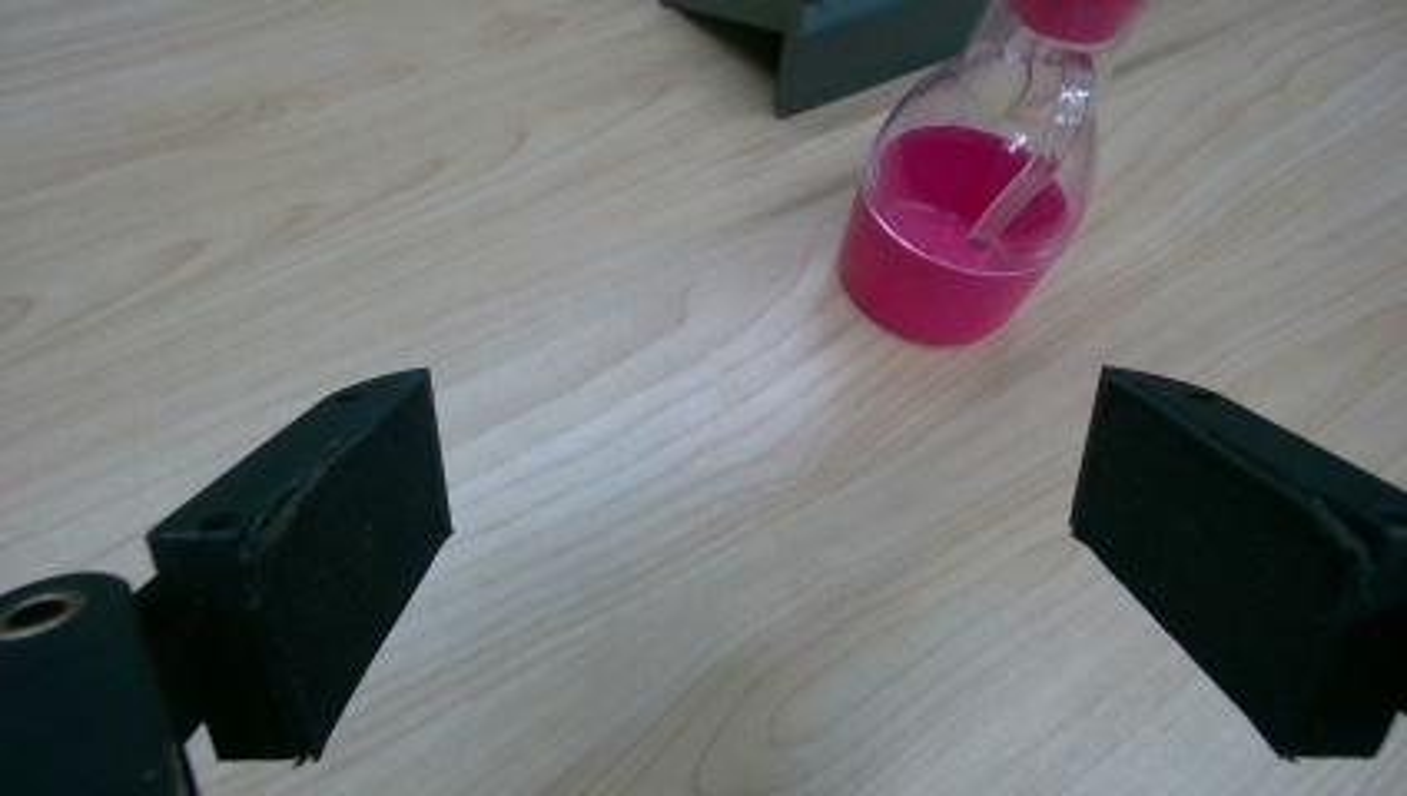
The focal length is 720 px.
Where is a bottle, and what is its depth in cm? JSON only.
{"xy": [980, 174], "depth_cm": 18.9}
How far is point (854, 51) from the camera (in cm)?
28.4
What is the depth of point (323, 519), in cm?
7.0
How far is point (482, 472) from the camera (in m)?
0.20
